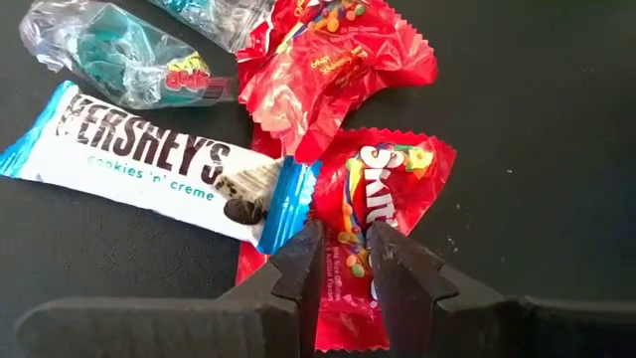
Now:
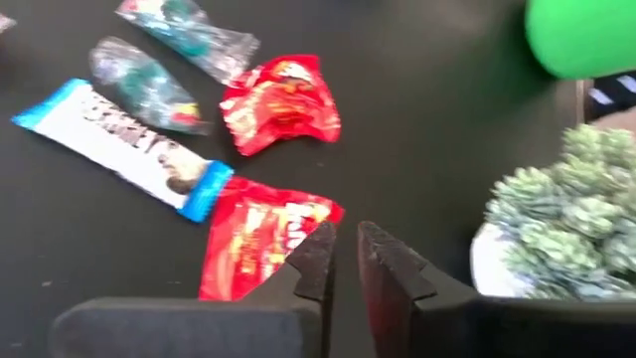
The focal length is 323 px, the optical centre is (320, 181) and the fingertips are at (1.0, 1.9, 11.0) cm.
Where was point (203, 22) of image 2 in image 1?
out of view
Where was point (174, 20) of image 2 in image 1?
out of view
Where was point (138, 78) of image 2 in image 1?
[102, 42]
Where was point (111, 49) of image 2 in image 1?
[46, 10]
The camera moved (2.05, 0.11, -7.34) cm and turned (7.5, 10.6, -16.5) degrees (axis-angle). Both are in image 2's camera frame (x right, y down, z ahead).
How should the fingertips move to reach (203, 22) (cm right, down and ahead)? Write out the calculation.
In image 1: out of view, so can't triangulate
Depth: about 19.5 cm
Right of the camera = (x - centre x) * depth / focal length = (203 - 320) * 19.5 / 323 = -7.1 cm
Down from the camera = (y - centre y) * depth / focal length = (22 - 181) * 19.5 / 323 = -9.6 cm
Offset = (right, down, depth) - fingertips = (-7.1, -9.6, 19.5) - (1.0, 1.9, 11.0) = (-8.1, -11.5, 8.5) cm
If I closed now, would that point be between the fingertips? no
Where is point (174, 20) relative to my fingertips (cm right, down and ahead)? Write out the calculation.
In image 1: out of view, so can't triangulate
Depth: about 18.5 cm
Right of the camera: about -8.4 cm
Down from the camera: about -9.4 cm
Offset = (right, down, depth) - fingertips = (-8.4, -9.4, 18.5) - (1.0, 1.9, 11.0) = (-9.4, -11.3, 7.5) cm
If I closed now, would that point be between the fingertips? no
